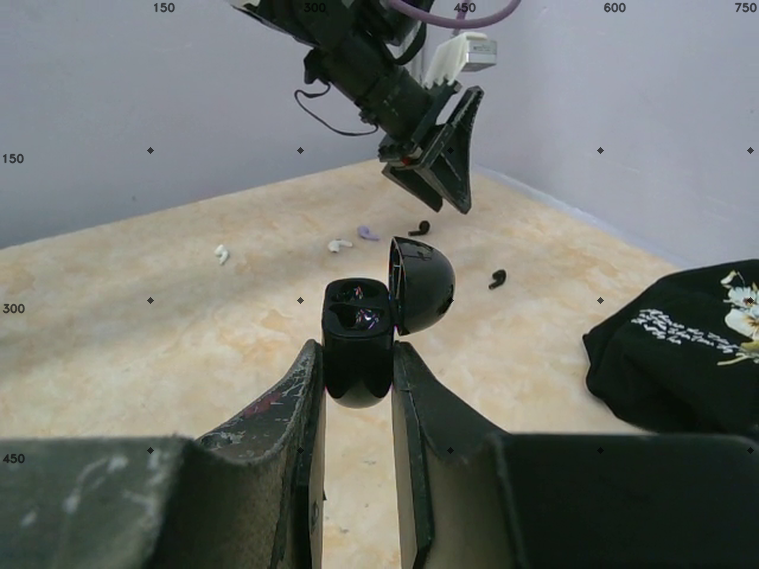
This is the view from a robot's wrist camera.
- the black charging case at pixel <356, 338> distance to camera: 12.4cm
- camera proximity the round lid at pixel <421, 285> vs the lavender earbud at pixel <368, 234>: The round lid
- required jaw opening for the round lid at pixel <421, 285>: 1.9cm
